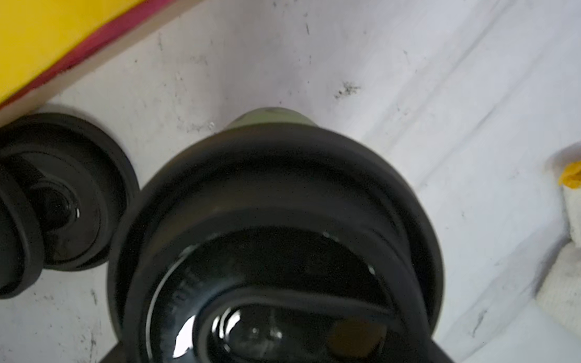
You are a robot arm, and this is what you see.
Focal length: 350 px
Prompt: what depth is the black lid at (275, 313) at
[A] 6 in
[B] 22 in
[C] 12 in
[D] 3 in
Response: D

Prompt: Where along the depth axis is the surface at (472, 342), counting from the camera?
[A] 10 in
[B] 5 in
Response: A

Prompt: What is the Euclidean distance between the surface at (557, 45) and the black lid at (275, 313)?
[A] 22 in
[B] 8 in
[C] 13 in
Response: B

Prompt: The surface at (13, 360) vs the surface at (87, 112), which is nearer the lens?
[A] the surface at (87, 112)
[B] the surface at (13, 360)
Response: A

Prompt: Report the point-to-point distance between the surface at (82, 99) and the surface at (190, 310).
[A] 12 in
[B] 6 in
Response: B

Prompt: Determine the distance from the surface at (472, 342) to the surface at (13, 360).
[A] 7 in
[B] 12 in
Response: B

Prompt: I'm checking: the surface at (82, 99) further than 10 in from the camera?
[A] Yes
[B] No
Response: B

